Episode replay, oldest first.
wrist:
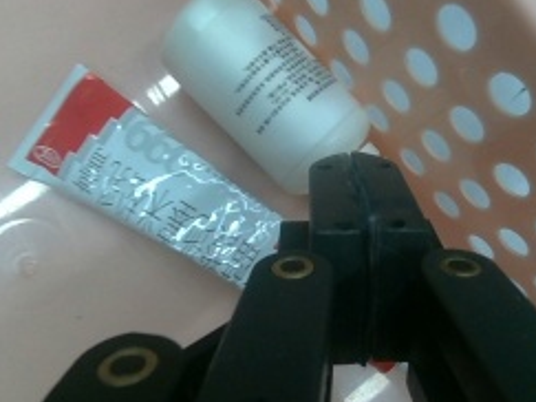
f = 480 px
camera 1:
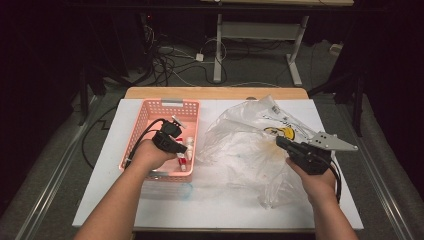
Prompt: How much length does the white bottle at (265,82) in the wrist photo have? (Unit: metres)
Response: About 0.049m, I think.

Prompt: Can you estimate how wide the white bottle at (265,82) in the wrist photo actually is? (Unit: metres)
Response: 0.029m wide.

